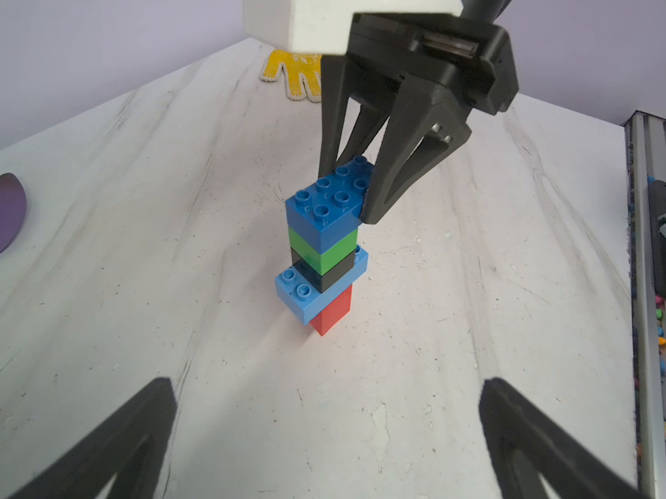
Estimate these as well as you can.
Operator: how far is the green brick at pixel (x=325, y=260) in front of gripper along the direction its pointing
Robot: About 0.10 metres
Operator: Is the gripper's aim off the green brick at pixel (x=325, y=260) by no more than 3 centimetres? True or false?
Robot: True
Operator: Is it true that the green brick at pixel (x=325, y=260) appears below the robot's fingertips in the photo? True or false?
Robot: False
